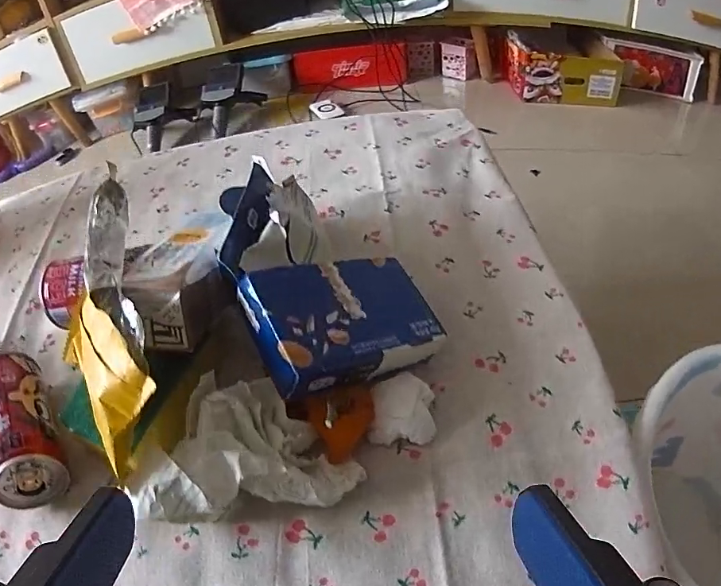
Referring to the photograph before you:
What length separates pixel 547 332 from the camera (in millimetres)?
261

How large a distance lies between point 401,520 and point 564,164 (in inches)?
34.16

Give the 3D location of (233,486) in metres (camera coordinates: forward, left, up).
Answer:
(0.173, 0.049, -0.074)

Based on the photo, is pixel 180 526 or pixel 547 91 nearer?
pixel 180 526

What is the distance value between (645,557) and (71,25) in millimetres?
1335

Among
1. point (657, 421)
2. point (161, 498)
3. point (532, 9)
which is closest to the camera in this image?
point (161, 498)

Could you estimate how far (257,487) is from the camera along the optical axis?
17.7cm

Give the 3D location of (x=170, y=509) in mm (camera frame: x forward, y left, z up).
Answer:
(166, 73, -82)

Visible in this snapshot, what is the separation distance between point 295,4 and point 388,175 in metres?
0.918

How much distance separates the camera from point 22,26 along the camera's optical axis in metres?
0.892

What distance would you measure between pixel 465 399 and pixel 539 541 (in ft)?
0.470

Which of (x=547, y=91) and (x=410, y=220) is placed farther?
(x=547, y=91)

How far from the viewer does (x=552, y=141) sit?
3.081ft

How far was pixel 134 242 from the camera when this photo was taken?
1.054ft

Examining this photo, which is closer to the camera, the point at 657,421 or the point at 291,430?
the point at 291,430

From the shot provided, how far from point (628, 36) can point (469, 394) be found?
4.204ft

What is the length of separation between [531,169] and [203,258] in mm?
793

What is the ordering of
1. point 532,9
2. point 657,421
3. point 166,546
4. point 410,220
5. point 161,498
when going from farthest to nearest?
point 532,9 > point 410,220 > point 657,421 > point 166,546 > point 161,498

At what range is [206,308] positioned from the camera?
0.722 ft

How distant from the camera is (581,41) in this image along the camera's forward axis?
113.2cm

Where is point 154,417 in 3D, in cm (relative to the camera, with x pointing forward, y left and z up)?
(18.7, 8.6, -5.1)

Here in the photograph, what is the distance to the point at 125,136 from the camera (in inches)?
42.22

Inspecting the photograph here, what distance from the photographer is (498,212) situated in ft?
1.078
